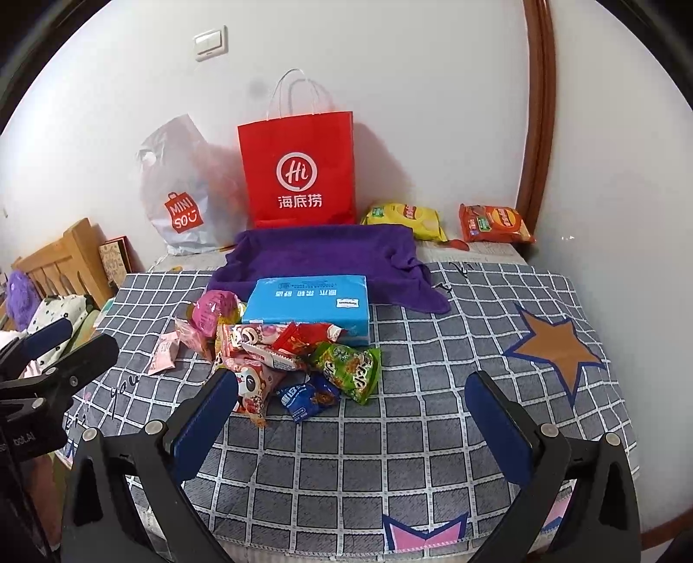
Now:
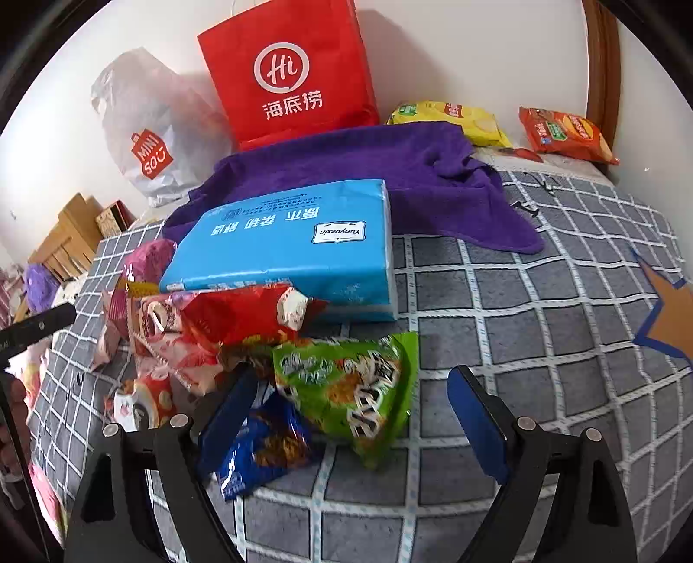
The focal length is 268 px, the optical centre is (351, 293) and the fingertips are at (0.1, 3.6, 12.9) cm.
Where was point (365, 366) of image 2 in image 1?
[360, 357]
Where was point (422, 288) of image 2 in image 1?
[381, 331]
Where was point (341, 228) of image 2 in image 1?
[348, 301]
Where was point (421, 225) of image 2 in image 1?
[381, 298]
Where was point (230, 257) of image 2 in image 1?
[290, 309]
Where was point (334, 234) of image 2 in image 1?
[345, 304]
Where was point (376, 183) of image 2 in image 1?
[361, 278]
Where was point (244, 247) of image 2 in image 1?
[297, 305]
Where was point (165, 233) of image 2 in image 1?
[215, 285]
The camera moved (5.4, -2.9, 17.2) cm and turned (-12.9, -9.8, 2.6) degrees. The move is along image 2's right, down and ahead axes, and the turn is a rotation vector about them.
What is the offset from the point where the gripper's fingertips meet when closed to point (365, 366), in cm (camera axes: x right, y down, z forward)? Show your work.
In image 1: (360, 357)
Lens distortion: small
Without the rotation = (360, 357) rotated by (12.9, 9.8, -2.6) degrees = (407, 295)
Parallax in y = 295 - 366 = -71 px
Pixels from centre = 295 - 293 = 2 px
Depth = (focal length * move down - pixels from centre * move ahead) / parallax = (268 * (-2.9) - 2 * 17.2) / (-71) = (-777.2 - 34.4) / (-71) = -811.6 / (-71) = 11.4 cm
Right of the camera = (x - centre x) * depth / focal length = (365 - 351) * 11.4 / 268 = 0.6 cm
Down from the camera = (y - centre y) * depth / focal length = (366 - 293) * 11.4 / 268 = 3.1 cm
From the fingertips = (right, down, depth) - fingertips = (0.6, 3.1, 11.4) - (0.1, 3.6, 12.9) = (0.5, -0.5, -1.5) cm
Between the fingers? yes
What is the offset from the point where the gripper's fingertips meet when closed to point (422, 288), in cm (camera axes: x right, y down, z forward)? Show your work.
In image 1: (381, 331)
Lens distortion: small
Without the rotation = (381, 331) rotated by (12.9, 9.8, -2.6) degrees = (429, 268)
Parallax in y = 268 - 288 = -20 px
Pixels from centre = 268 - 293 = -25 px
Depth = (focal length * move down - pixels from centre * move ahead) / parallax = (268 * (-2.9) - (-25) * 17.2) / (-20) = (-777.2 - (-430)) / (-20) = -347.2 / (-20) = 17.4 cm
Right of the camera = (x - centre x) * depth / focal length = (422 - 351) * 17.4 / 268 = 4.6 cm
Down from the camera = (y - centre y) * depth / focal length = (288 - 293) * 17.4 / 268 = -0.3 cm
From the fingertips = (right, down, depth) - fingertips = (4.6, -0.3, 17.4) - (0.1, 3.6, 12.9) = (4.5, -3.9, 4.5) cm
Between the fingers? no
